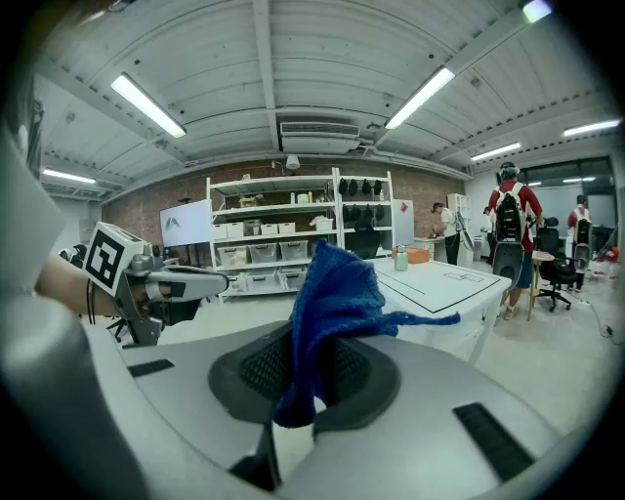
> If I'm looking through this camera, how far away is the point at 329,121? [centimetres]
Roughly 206 centimeters.
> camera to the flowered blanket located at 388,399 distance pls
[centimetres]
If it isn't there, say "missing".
missing
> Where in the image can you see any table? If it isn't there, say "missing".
439,284
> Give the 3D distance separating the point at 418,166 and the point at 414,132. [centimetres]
Roughly 99 centimeters.
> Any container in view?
Yes.
